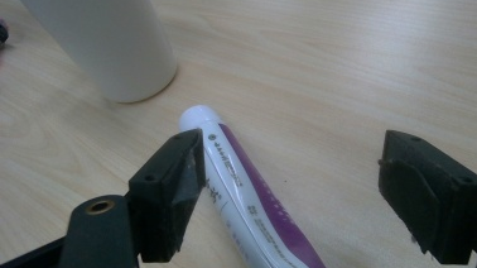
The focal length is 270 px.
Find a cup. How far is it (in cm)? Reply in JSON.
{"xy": [94, 10], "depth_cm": 16.6}
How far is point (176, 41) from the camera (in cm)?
27.9
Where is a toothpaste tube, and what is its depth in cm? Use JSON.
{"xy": [275, 249], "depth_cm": 11.4}
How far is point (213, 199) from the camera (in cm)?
13.5
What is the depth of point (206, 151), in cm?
14.8
